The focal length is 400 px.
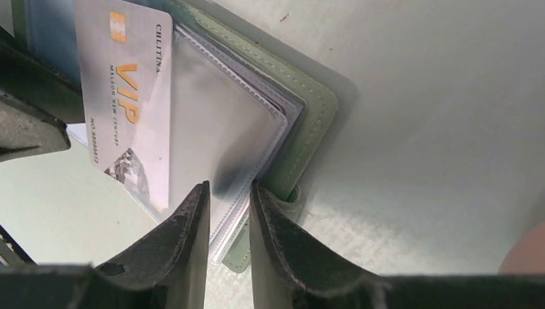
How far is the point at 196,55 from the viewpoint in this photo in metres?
0.135

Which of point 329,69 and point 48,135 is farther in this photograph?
point 48,135

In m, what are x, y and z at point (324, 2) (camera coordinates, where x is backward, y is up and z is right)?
(-0.113, 0.043, 0.014)

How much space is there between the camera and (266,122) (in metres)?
0.131

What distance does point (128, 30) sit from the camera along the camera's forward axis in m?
0.143

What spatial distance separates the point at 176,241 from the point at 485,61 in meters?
0.086

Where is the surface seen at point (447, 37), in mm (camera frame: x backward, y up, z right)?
(-102, 29, 43)

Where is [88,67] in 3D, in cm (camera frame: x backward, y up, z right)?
(-16.2, 3.8, -8.0)

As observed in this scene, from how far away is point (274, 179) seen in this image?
14.2 cm

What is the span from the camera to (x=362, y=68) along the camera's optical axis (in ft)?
0.381

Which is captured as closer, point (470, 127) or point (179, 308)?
point (179, 308)

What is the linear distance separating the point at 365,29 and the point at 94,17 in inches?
4.13

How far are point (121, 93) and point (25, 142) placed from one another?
0.047m

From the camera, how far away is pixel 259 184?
14.4 centimetres

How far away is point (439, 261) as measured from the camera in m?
0.132

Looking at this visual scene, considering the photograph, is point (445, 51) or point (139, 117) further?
point (139, 117)

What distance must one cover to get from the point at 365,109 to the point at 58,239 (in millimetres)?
269

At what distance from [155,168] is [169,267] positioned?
0.323ft

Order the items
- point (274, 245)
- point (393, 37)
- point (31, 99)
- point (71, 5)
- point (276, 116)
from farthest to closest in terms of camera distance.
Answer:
point (31, 99) → point (71, 5) → point (276, 116) → point (393, 37) → point (274, 245)

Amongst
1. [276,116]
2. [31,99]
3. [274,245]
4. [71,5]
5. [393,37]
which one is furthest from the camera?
[31,99]

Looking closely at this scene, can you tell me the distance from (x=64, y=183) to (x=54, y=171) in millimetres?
10

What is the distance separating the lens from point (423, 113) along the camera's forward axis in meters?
0.114

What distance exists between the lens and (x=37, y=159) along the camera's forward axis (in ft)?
0.826
